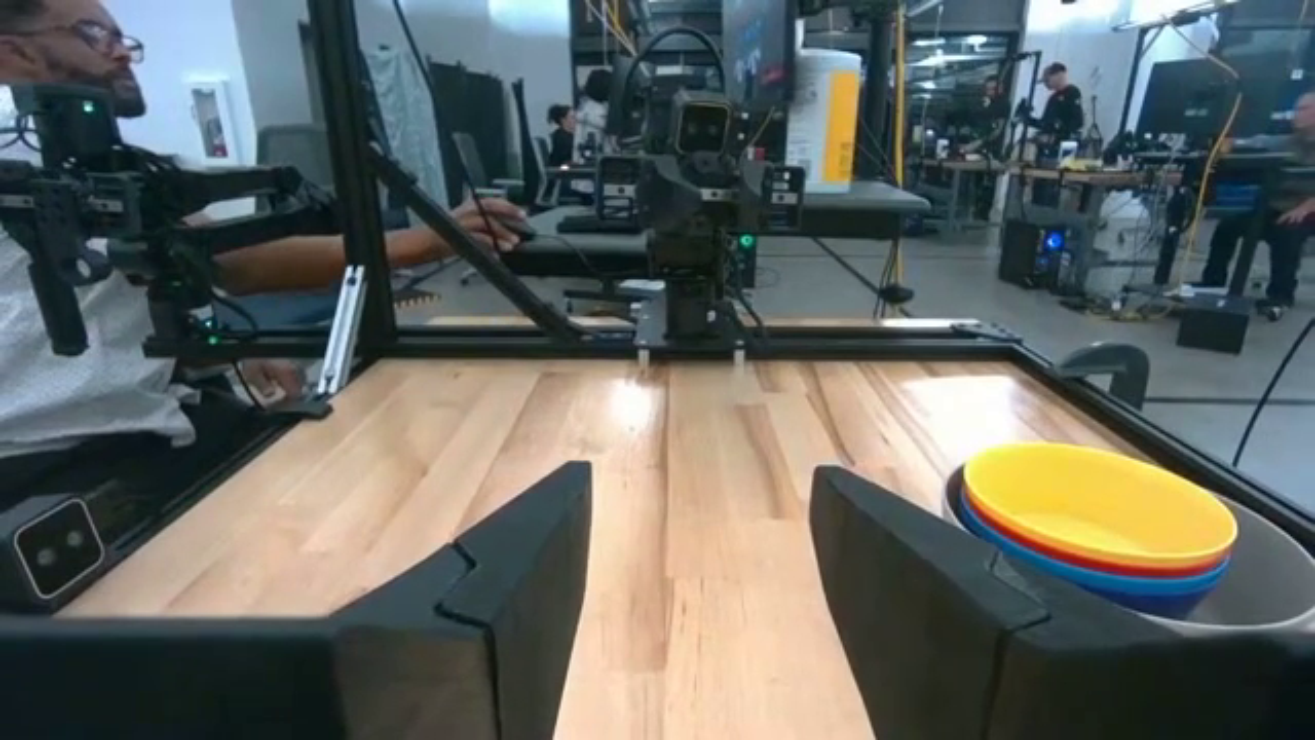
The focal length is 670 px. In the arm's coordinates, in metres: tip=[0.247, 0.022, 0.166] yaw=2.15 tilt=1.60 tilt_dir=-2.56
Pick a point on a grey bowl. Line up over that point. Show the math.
Grey bowl: at (1254, 597)
Where the gripper would land: below the image
Error right in the image ~ 0.288 m
Error up in the image ~ 0.179 m
Image right, in the arm's axes = (cos(yaw), sin(yaw)) = (cos(2.15), sin(2.15)) = (-0.547, 0.837)
Image up, in the arm's axes = (-sin(yaw), cos(yaw)) = (-0.837, -0.547)
Move = error right * image right + error up * image up = 0.288 * (-0.547, 0.837) + 0.179 * (-0.837, -0.547) = (-0.307, 0.143) m
New position = tip + move = (0.247, 0.022) + (-0.307, 0.143) = (-0.060, 0.165) m
Distance to move = sqrt((-0.307)**2 + 0.143**2) = 0.339 m
Lined up already (within 0.02 m)? 0.339 >= 0.02, so no
